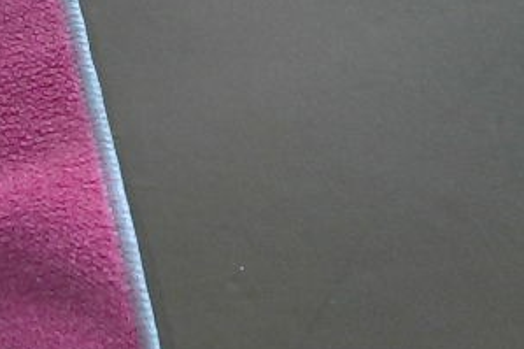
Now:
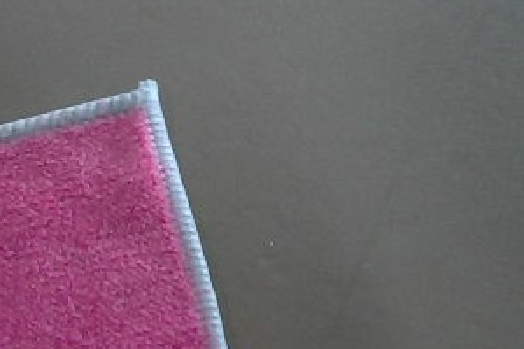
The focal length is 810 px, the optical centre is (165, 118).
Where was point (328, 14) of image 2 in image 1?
[329, 39]
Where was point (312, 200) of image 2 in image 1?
[288, 229]
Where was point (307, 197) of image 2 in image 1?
[283, 225]
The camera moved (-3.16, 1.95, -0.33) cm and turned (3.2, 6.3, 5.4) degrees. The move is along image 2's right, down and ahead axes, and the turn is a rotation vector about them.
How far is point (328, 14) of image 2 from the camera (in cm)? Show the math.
Match in image 1: (329, 39)
Lens distortion: small
With the camera's turn undone = (329, 39) rotated by (-3.2, -6.3, -5.4) degrees = (232, 75)
Parallax in x = 232 - 328 = -96 px
Pixels from centre = 232 - 165 = 67 px
Depth = (focal length * move right - pixels from centre * move ahead) / parallax = (810 * (-3.16) - 67 * (-0.33)) / (-96) = (-2559.6 - (-22.11)) / (-96) = -2537.49 / (-96) = 26.4 cm
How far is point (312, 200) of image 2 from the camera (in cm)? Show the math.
Match in image 1: (288, 229)
Lens distortion: small
With the camera's turn undone = (288, 229) rotated by (-3.2, -6.3, -5.4) degrees = (211, 266)
Parallax in x = 211 - 312 = -101 px
Pixels from centre = 211 - 165 = 46 px
Depth = (focal length * move right - pixels from centre * move ahead) / parallax = (810 * (-3.16) - 46 * (-0.33)) / (-101) = (-2559.6 - (-15.18)) / (-101) = -2544.42 / (-101) = 25.2 cm
